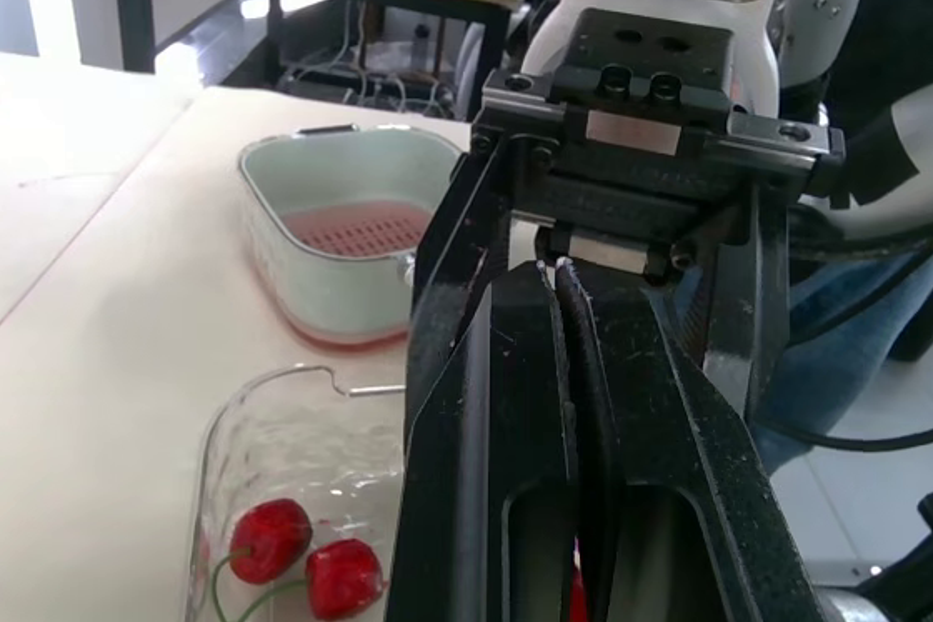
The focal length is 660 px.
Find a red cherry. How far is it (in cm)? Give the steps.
Position in the image: (274, 532)
Edges: (243, 516), (291, 564)
Apparent size = √((291 − 243)² + (564 − 516)²) = 68 px
Physical size ≈ 2.7 cm
Depth = focal length × physical size ÷ apparent size = 660 × 2.7 ÷ 68 = 26.2 cm
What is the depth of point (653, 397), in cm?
6.4
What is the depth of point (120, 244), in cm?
42.3
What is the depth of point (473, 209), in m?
0.120
